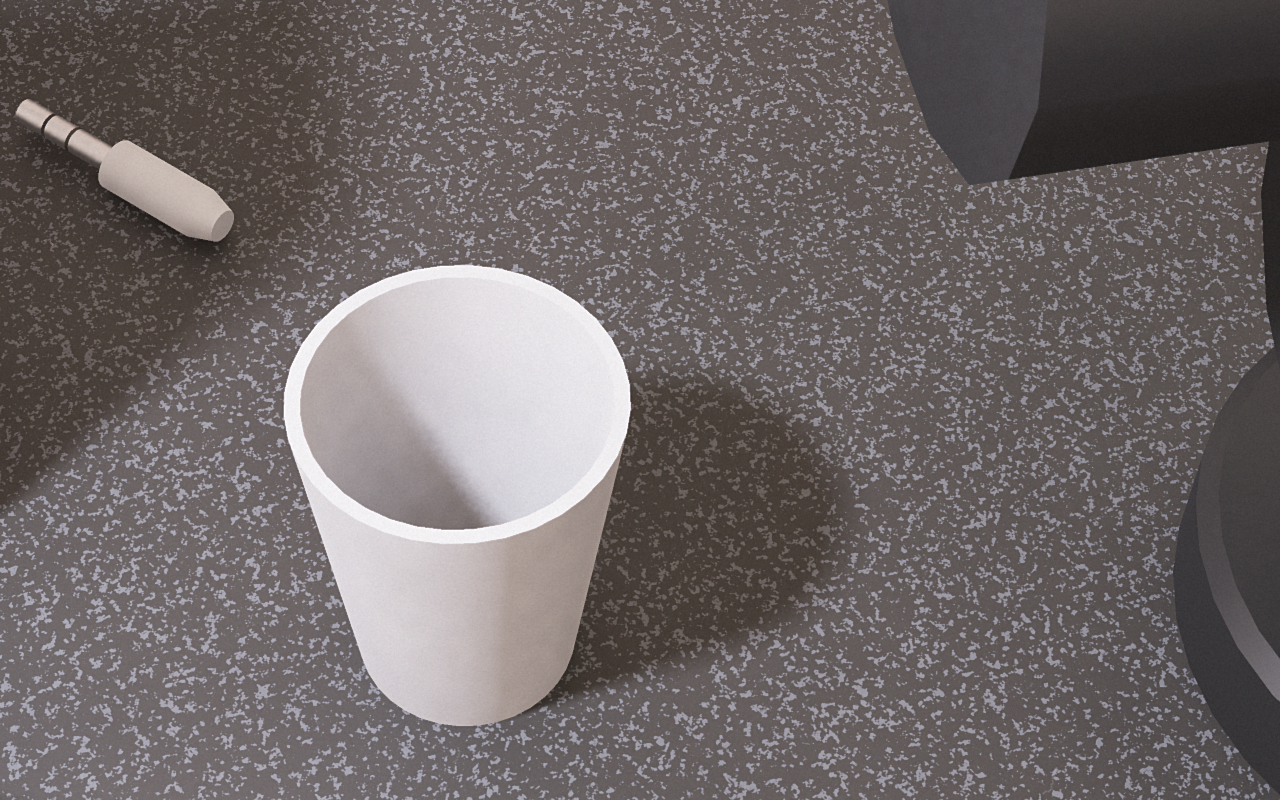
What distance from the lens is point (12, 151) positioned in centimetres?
68.7

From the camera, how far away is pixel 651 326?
2.165ft

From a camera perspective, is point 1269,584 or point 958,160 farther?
point 1269,584

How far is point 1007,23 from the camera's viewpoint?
44.6 centimetres

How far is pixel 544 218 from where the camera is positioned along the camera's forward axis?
2.226ft

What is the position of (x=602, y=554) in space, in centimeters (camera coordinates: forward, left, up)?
(62.2, 0.8, -3.4)

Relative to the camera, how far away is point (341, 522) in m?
0.531

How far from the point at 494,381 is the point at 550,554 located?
55 millimetres

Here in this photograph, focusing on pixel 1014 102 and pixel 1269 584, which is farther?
pixel 1269 584

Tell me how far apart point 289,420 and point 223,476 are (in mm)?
99

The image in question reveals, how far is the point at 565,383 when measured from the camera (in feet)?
1.864

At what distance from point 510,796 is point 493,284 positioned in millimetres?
108

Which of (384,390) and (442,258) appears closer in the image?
(384,390)

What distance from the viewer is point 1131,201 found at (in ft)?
2.253

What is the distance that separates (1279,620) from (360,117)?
0.259 meters

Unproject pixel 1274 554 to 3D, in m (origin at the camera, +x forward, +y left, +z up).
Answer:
(0.584, -0.131, -0.032)

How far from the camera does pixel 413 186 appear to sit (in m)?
0.683

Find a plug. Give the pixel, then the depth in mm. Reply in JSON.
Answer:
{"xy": [137, 176], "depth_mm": 667}
